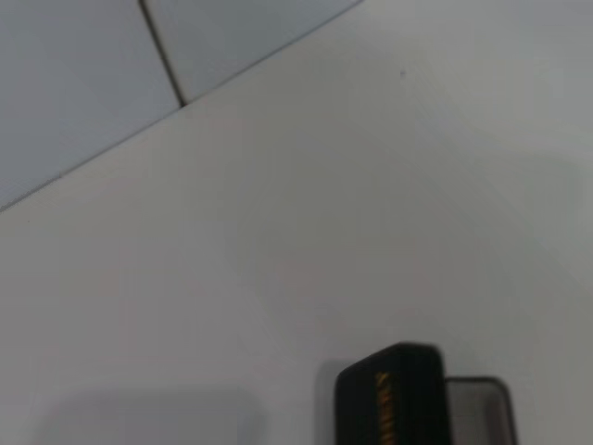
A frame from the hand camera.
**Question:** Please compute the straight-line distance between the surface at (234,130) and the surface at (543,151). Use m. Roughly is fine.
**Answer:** about 0.28 metres

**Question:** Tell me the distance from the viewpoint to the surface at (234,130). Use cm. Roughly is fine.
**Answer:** about 54 centimetres

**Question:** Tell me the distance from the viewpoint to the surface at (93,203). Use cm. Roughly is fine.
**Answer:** about 52 centimetres

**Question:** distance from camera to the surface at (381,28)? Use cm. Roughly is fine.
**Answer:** about 59 centimetres

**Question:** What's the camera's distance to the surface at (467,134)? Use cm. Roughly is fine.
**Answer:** about 52 centimetres

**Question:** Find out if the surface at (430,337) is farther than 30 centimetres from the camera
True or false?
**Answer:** true

